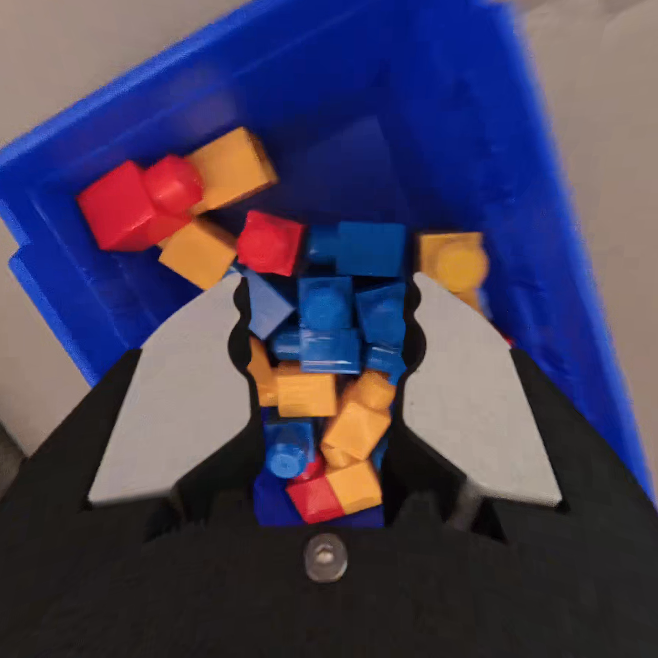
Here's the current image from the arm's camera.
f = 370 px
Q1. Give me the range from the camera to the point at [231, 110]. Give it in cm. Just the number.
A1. 17.2

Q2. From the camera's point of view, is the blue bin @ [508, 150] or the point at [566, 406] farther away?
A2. blue bin @ [508, 150]

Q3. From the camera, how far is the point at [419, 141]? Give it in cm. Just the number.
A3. 21.5

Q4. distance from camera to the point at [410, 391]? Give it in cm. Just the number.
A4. 8.0

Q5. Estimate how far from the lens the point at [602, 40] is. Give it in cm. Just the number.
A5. 19.6

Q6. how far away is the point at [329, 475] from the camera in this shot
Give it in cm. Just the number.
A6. 26.6

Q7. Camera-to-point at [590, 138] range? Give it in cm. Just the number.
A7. 21.3

